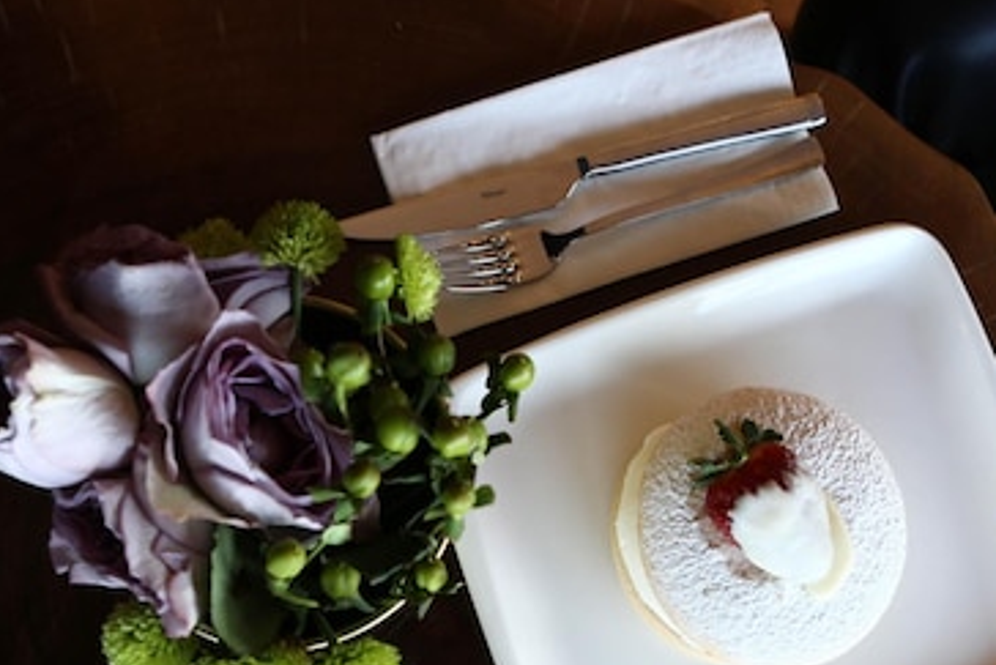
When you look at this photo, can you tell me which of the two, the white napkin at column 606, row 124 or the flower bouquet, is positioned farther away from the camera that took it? the white napkin
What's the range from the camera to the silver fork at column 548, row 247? 952 millimeters
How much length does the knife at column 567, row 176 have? 196 millimeters
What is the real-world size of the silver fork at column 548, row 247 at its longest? 158 millimeters
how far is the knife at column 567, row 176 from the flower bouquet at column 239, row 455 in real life 289 millimeters
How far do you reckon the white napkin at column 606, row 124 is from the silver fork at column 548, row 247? 60 millimeters
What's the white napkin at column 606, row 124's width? 85 millimeters
